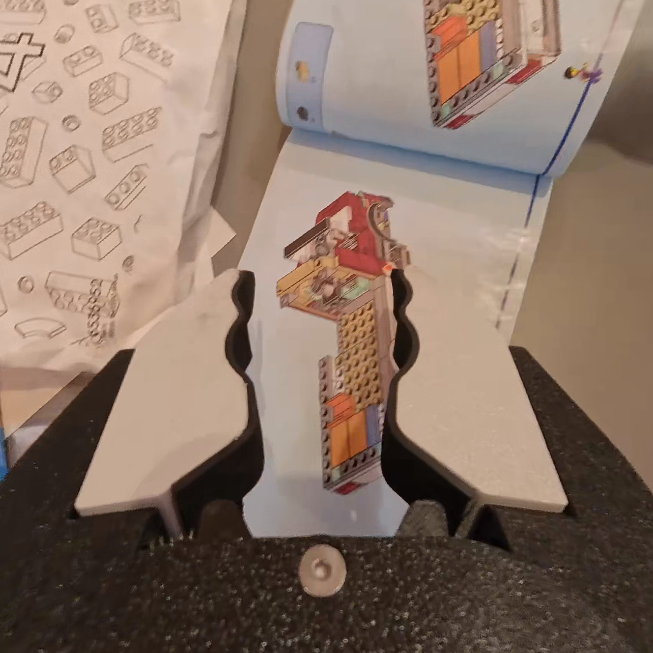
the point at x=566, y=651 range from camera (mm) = 46
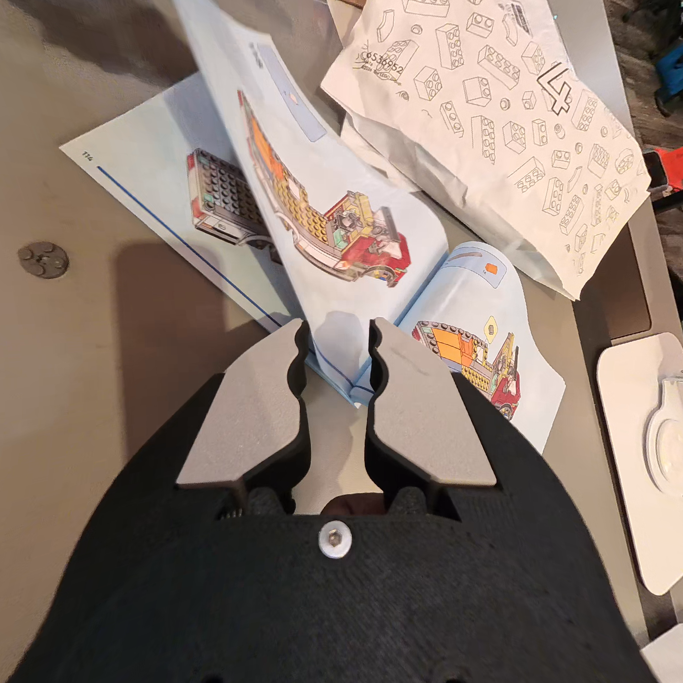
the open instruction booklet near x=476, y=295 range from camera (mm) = 169
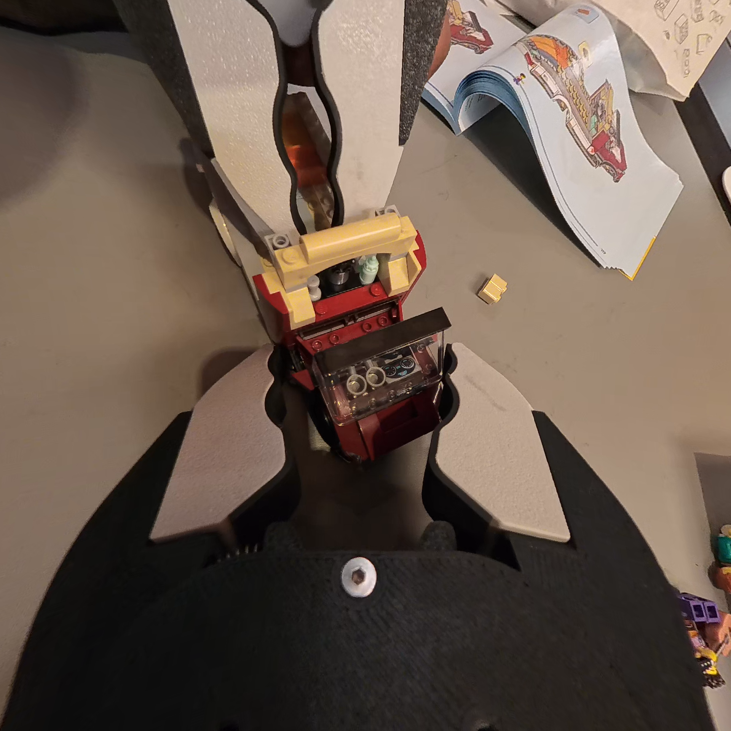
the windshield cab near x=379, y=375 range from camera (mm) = 117
